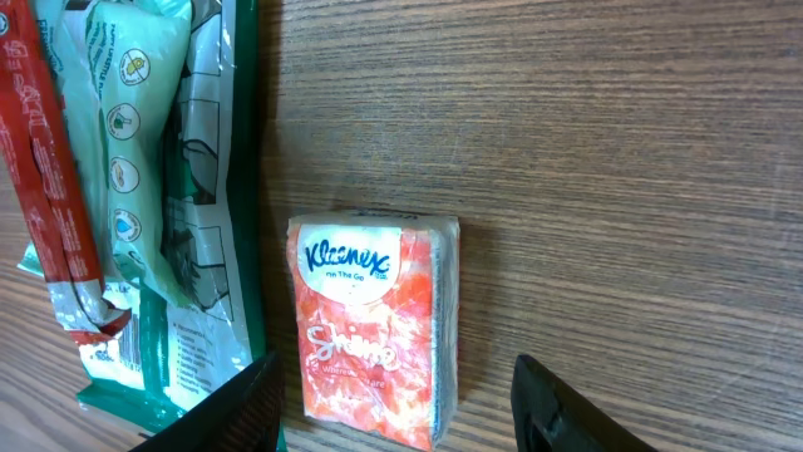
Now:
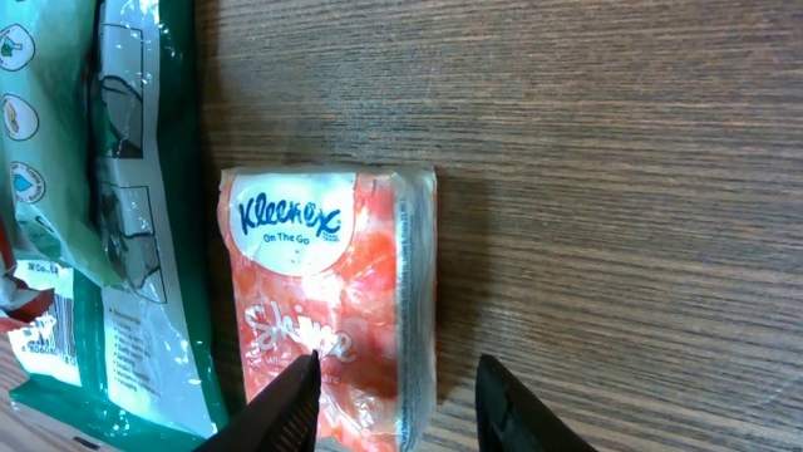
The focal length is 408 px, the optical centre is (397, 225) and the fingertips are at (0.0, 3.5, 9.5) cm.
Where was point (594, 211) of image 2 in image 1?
[582, 255]
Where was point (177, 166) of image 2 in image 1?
[239, 208]
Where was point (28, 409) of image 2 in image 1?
[96, 410]
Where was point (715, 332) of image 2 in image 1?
[672, 347]
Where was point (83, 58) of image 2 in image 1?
[166, 122]
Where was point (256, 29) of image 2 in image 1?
[310, 100]
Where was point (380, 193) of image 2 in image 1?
[421, 245]
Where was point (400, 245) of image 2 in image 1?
[436, 283]
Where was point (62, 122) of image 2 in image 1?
[152, 175]
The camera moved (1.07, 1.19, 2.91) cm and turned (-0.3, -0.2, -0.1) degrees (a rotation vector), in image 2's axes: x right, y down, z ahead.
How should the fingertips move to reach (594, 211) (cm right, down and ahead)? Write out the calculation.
In image 1: (582, 255)
Lens distortion: small
Without the rotation = (582, 255) rotated by (0.3, 0.2, 0.1) degrees = (584, 253)
Parallax in y = 253 - 211 = 42 px
Pixels from centre = 253 - 225 = 28 px
Depth = (focal length × move down - pixels from centre × move ahead) / parallax = (408 × 1.19 - 28 × 2.91) / 42 = (485.52 - 81.48) / 42 = 404.04 / 42 = 9.6 cm
Right of the camera = (x - centre x) × depth / focal length = (594 - 397) × 9.6 / 408 = 4.6 cm
Down from the camera = (y - centre y) × depth / focal length = (211 - 225) × 9.6 / 408 = -0.3 cm
From the fingertips = (right, down, depth) - fingertips = (4.6, -0.3, 9.6) - (0.0, 3.5, 9.5) = (4.6, -3.8, 0.1) cm
Between the fingers? no
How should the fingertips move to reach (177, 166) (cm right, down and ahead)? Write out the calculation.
In image 1: (239, 208)
Lens distortion: small
Without the rotation = (239, 208) rotated by (0.3, 0.2, 0.1) degrees = (241, 206)
Parallax in x = 241 - 177 = 64 px
Pixels from centre = 241 - 397 = -156 px
Depth = (focal length × move right - pixels from centre × move ahead) / parallax = (408 × 1.07 - (-156) × 2.91) / 64 = (436.56 - (-453.96)) / 64 = 890.52 / 64 = 13.9 cm
Right of the camera = (x - centre x) × depth / focal length = (177 - 397) × 13.9 / 408 = -7.5 cm
Down from the camera = (y - centre y) × depth / focal length = (166 - 225) × 13.9 / 408 = -2.0 cm
From the fingertips = (right, down, depth) - fingertips = (-7.5, -2.0, 13.9) - (0.0, 3.5, 9.5) = (-7.5, -5.5, 4.4) cm
Between the fingers? no
